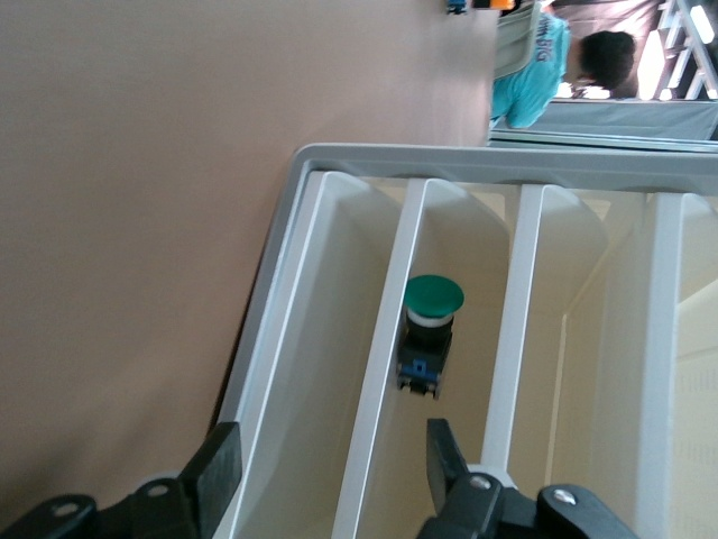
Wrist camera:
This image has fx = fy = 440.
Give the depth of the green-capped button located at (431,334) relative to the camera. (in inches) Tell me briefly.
The camera is separated from the green-capped button located at (431,334) by 10.6 in.

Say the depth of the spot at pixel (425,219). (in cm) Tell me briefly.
The camera is separated from the spot at pixel (425,219) by 28.0 cm.

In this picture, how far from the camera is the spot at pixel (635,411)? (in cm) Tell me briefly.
From where the picture was taken, the spot at pixel (635,411) is about 20.1 cm away.

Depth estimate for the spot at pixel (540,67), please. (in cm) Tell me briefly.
Measured from the camera, the spot at pixel (540,67) is 157.6 cm away.

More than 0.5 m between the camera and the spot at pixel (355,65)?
No.

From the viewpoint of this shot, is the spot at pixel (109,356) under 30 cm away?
Yes.

